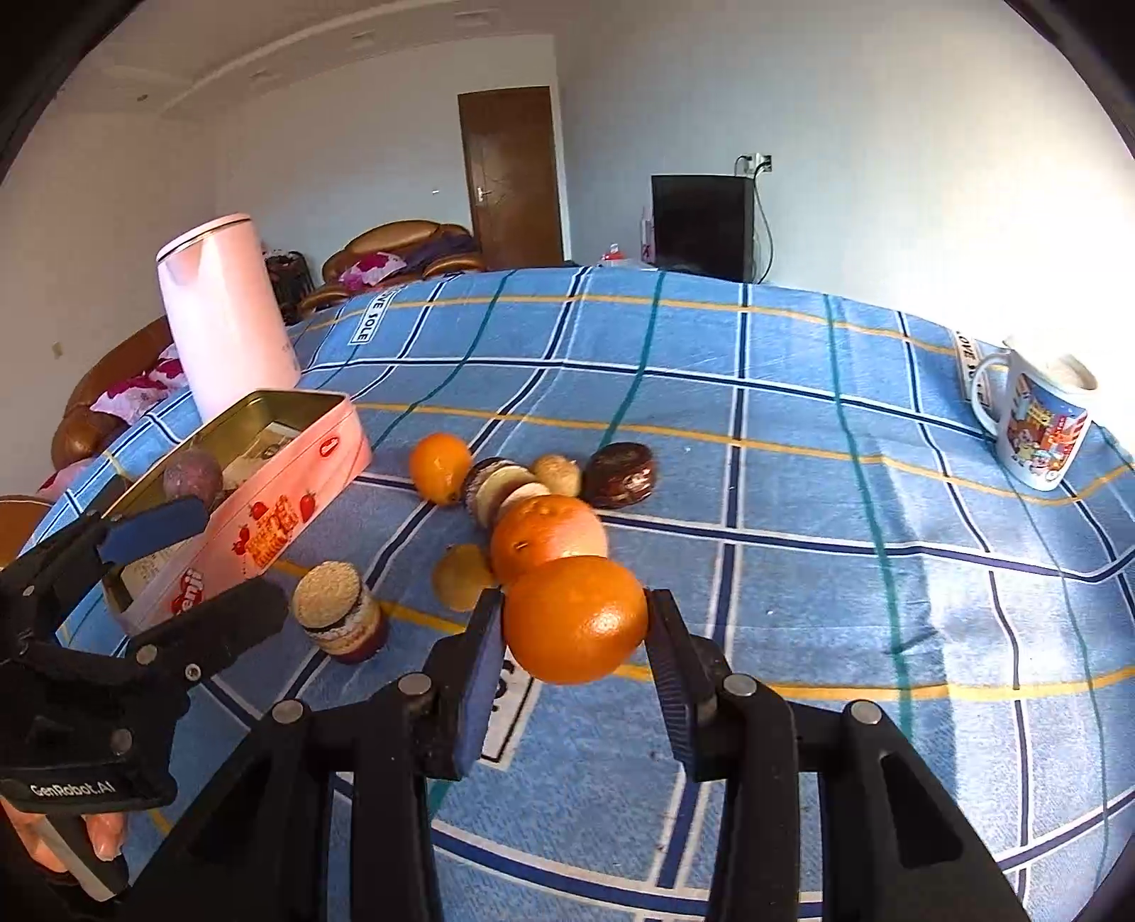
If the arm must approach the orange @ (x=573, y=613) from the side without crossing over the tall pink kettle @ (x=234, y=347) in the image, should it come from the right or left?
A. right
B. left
A
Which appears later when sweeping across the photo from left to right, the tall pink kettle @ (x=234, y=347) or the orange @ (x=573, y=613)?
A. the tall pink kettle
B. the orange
B
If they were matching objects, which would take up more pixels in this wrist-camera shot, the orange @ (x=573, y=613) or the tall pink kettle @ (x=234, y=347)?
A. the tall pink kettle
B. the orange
B
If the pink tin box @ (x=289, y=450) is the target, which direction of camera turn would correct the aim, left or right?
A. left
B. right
A
